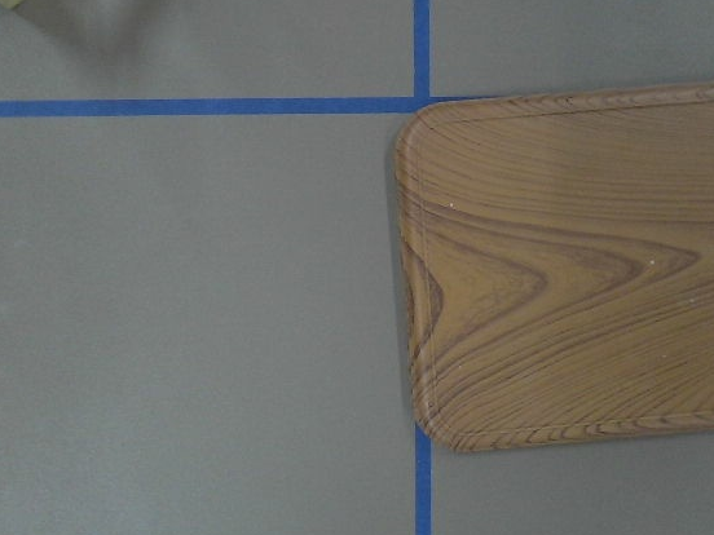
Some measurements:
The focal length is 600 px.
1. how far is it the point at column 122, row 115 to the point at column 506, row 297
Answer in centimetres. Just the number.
26.5
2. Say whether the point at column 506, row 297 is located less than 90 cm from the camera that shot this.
Yes.
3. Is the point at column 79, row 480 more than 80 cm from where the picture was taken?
No.
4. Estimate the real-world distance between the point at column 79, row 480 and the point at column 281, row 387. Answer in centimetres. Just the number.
14.1
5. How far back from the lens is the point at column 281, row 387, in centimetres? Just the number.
38.2
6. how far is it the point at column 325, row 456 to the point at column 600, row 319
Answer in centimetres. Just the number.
19.2
